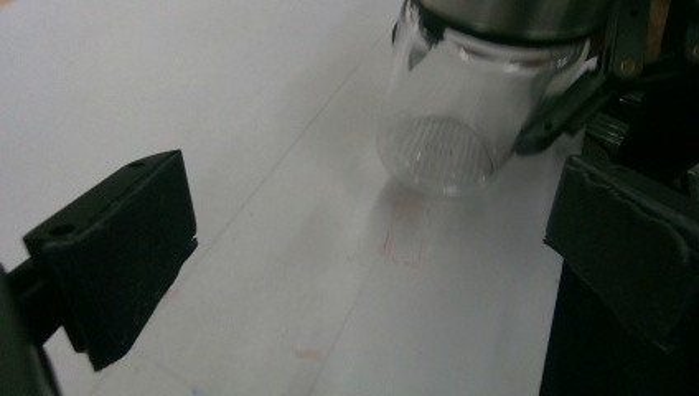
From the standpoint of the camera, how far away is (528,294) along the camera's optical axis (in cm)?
22.0

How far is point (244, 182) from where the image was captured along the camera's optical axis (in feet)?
0.800

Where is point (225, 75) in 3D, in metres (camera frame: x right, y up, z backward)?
(-0.105, 0.103, -0.300)

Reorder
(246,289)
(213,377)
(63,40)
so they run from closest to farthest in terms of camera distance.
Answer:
1. (213,377)
2. (246,289)
3. (63,40)

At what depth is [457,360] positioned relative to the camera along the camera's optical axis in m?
0.196

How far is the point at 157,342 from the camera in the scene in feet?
0.610

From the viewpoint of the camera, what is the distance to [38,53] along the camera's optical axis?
293 millimetres

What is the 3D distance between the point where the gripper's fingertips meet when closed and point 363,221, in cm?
13.0

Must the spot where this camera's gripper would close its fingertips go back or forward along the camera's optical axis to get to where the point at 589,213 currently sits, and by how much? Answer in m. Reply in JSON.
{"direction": "back", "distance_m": 0.033}

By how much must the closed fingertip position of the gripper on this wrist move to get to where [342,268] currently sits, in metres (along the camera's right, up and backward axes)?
(-0.009, -0.047, -0.110)

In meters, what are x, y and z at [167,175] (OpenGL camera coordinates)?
(-0.037, 0.005, -0.073)

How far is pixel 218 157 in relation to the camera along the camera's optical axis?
9.98 inches

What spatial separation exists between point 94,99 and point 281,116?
14.2 centimetres

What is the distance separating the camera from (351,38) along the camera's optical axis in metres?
0.343

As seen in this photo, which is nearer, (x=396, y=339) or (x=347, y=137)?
(x=396, y=339)

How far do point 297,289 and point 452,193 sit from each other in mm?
127

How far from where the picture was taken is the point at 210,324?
7.61 inches

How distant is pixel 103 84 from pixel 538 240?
0.347 m

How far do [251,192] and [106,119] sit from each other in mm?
128

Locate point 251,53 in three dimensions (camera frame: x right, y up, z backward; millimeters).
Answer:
(-87, 129, -317)

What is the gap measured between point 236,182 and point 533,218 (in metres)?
0.208

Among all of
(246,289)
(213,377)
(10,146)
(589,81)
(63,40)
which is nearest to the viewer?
(589,81)

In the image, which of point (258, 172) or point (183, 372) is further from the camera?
point (258, 172)

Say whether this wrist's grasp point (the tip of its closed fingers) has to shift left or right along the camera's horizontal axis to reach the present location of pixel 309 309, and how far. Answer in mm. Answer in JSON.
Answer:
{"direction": "left", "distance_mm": 28}

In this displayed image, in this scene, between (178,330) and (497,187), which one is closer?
(178,330)

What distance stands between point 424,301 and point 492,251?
0.060 m

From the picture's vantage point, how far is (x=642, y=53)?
148 millimetres
